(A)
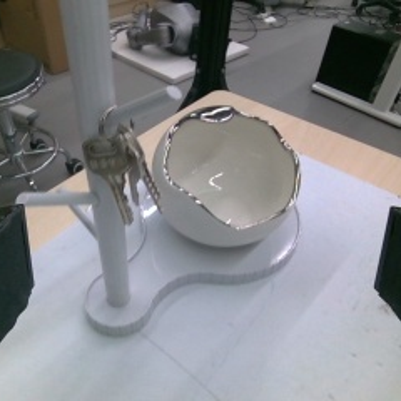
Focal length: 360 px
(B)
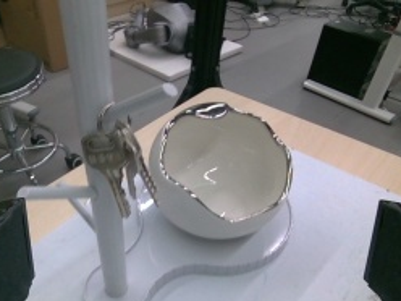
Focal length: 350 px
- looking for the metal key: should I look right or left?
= left
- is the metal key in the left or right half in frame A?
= left
